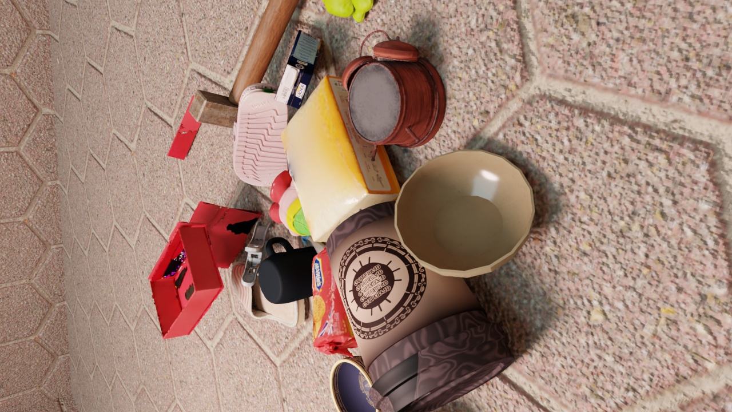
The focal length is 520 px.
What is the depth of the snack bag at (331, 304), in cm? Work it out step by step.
Opposite edges: (317, 253), (351, 356)
Physical size ≈ 16.3 cm
Size in pixels = √((351 - 317)² + (356 - 253)²) = 108 px
Depth = focal length × physical size / size in pixels = 520 × 16.3 / 108 = 78.5 cm
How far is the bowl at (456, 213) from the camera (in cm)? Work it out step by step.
Opposite edges: (394, 212), (535, 212)
Physical size ≈ 15.8 cm
Size in pixels = 535 - 394 = 141 px
Depth = focal length × physical size / size in pixels = 520 × 15.8 / 141 = 58.3 cm
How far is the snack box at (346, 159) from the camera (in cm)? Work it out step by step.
Opposite edges: (320, 81), (394, 200)
Physical size ≈ 20.3 cm
Size in pixels = √((394 - 320)² + (200 - 81)²) = 140 px
Depth = focal length × physical size / size in pixels = 520 × 20.3 / 140 = 75.4 cm
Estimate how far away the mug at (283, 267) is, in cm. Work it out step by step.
Opposite edges: (282, 237), (282, 303)
Physical size ≈ 11.4 cm
Size in pixels = 303 - 237 = 66 px
Depth = focal length × physical size / size in pixels = 520 × 11.4 / 66 = 89.8 cm
